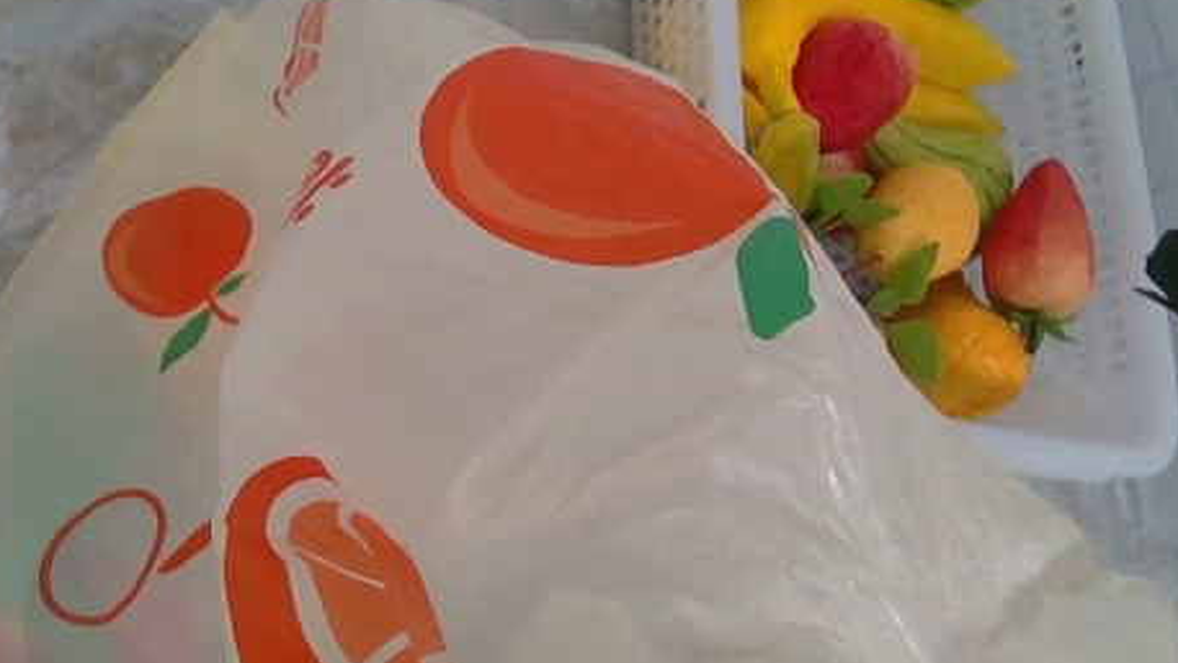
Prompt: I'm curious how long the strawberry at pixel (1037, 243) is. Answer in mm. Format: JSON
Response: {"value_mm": 81}

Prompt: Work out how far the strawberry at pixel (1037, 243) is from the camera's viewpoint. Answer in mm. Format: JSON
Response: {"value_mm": 447}

